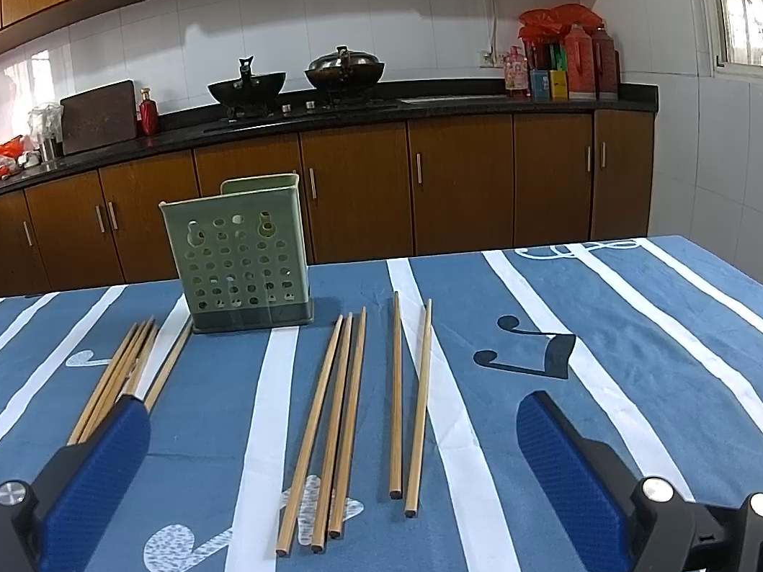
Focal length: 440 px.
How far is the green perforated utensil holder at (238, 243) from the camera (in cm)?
44.0
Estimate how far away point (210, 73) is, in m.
1.854
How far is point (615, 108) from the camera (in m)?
1.472
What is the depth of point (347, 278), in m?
0.540
